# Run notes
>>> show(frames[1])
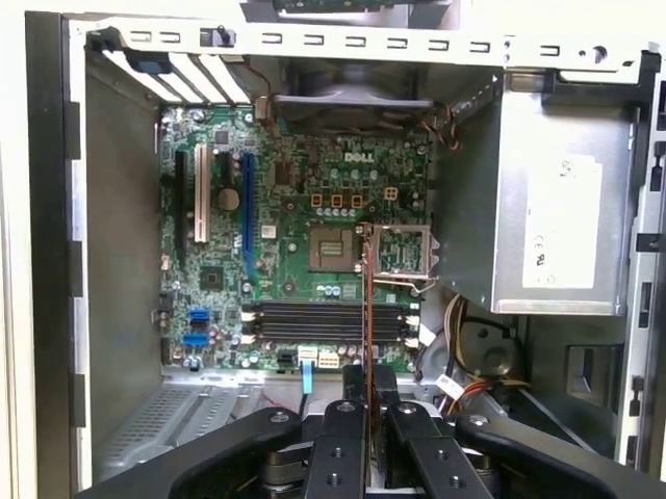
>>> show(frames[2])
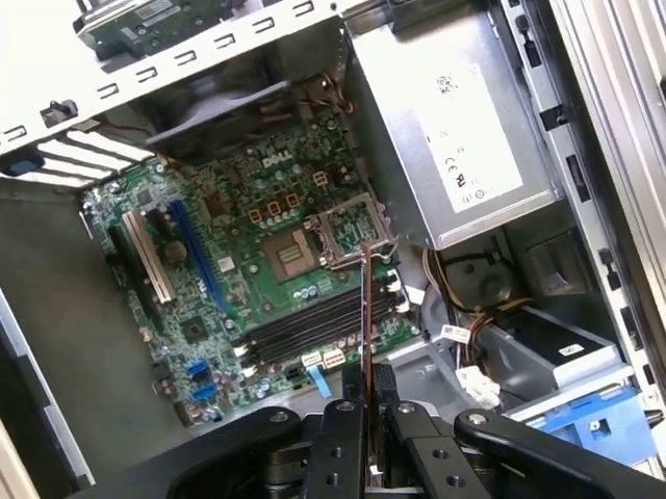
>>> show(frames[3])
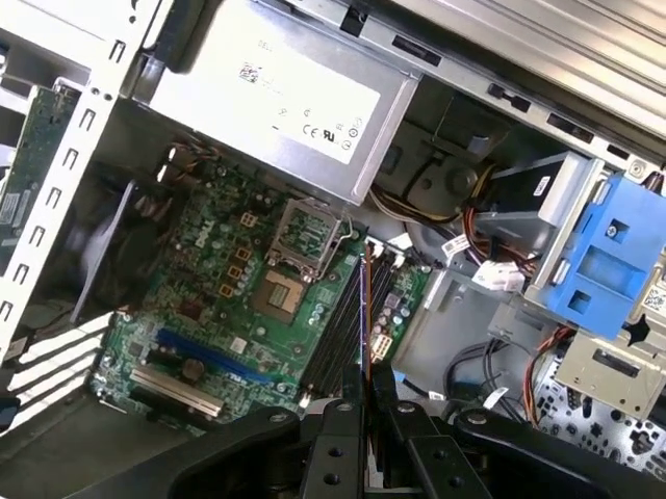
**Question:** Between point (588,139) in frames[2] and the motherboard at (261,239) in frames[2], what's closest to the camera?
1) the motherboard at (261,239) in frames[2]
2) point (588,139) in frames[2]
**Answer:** 2) point (588,139) in frames[2]

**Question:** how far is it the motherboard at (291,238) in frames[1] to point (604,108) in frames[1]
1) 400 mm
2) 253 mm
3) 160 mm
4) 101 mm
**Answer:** 2) 253 mm

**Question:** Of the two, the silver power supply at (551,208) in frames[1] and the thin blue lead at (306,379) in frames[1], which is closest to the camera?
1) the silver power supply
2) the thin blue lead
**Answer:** 1) the silver power supply

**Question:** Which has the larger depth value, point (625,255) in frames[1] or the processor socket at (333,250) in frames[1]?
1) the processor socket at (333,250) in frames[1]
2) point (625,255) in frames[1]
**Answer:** 1) the processor socket at (333,250) in frames[1]

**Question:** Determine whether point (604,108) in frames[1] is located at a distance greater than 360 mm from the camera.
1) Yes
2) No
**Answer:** 2) No

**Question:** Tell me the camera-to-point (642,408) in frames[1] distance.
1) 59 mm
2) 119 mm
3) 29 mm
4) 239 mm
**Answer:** 4) 239 mm

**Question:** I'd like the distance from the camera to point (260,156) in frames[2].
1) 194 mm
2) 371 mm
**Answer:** 2) 371 mm

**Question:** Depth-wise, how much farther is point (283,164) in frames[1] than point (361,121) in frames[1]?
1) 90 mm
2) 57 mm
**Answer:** 1) 90 mm

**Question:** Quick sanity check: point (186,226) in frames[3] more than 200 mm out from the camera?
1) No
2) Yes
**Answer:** 2) Yes

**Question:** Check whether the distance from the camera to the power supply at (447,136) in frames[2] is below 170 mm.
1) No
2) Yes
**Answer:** 1) No

